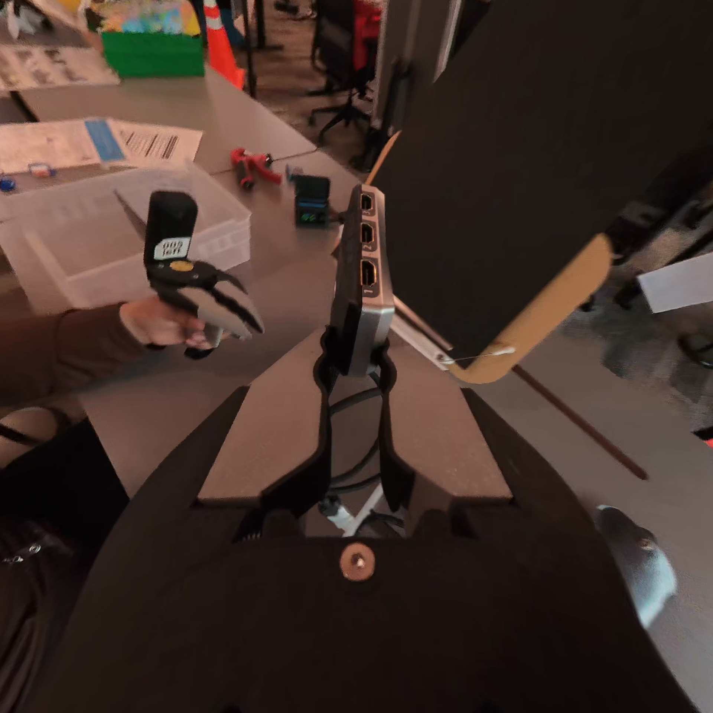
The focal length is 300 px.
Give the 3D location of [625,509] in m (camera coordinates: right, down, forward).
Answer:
(0.404, 0.230, 0.449)

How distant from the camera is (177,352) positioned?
18.47 inches

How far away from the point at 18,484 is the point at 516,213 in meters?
0.828

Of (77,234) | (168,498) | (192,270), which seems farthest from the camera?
(77,234)

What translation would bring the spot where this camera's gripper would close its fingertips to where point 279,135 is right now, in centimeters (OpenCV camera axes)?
(-23.2, -64.9, 74.4)

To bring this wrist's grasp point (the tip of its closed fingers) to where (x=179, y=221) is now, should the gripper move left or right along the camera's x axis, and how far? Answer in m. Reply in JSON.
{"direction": "left", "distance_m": 0.201}

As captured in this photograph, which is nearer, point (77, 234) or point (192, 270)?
point (192, 270)

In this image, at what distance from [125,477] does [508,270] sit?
1.782 feet

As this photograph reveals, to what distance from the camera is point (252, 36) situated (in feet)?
11.964

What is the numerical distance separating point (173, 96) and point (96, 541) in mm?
1190

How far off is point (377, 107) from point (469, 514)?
108.9 centimetres

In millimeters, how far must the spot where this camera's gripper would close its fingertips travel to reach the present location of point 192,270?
312

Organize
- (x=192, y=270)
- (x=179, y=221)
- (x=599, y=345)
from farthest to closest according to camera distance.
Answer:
(x=599, y=345)
(x=192, y=270)
(x=179, y=221)

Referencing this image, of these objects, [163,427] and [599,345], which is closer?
[163,427]

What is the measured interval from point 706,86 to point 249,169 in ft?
2.673

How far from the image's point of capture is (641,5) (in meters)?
0.328

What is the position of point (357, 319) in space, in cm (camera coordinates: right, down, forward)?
(0.0, -1.3, 10.7)

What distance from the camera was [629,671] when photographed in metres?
0.041

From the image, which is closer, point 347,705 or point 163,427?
point 347,705

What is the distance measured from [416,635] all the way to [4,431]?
1432 millimetres

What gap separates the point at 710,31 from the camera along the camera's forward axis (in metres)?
0.308

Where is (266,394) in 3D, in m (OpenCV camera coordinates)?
(-0.028, 0.012, 0.092)

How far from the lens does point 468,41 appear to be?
38.7 cm

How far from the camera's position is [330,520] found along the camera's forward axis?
37.3 cm

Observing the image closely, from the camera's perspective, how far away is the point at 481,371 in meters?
0.417

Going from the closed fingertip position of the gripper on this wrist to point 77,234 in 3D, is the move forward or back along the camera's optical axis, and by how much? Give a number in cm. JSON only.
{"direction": "forward", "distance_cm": 37.9}

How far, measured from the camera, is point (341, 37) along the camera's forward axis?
2056 mm
